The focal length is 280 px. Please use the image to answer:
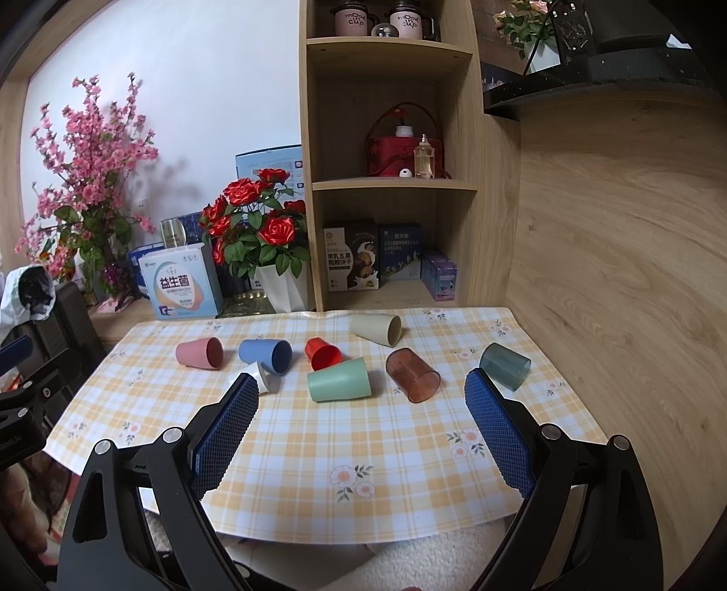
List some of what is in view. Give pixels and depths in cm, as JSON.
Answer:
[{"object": "grey-teal translucent cup", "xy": [505, 366], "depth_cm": 47.4}]

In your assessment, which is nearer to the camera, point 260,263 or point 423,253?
point 260,263

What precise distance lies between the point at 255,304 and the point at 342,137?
0.641 meters

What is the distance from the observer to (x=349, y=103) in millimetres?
781

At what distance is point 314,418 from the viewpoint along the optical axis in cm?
45.3

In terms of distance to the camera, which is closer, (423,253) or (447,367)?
(447,367)

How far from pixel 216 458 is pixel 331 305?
802 mm

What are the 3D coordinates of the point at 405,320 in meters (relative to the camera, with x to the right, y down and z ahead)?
(0.124, 0.047, 0.736)

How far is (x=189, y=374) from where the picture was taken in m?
0.543

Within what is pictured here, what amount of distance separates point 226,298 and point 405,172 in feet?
2.408

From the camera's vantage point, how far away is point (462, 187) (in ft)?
2.016

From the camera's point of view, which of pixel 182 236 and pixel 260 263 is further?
pixel 182 236

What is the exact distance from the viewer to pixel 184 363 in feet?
1.855

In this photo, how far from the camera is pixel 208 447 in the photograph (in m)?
0.070

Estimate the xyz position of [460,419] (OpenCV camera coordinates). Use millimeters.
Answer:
(176, 201, 431)

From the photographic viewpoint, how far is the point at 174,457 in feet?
0.198

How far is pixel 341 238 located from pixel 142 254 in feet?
2.796

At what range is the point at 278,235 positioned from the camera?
0.588m
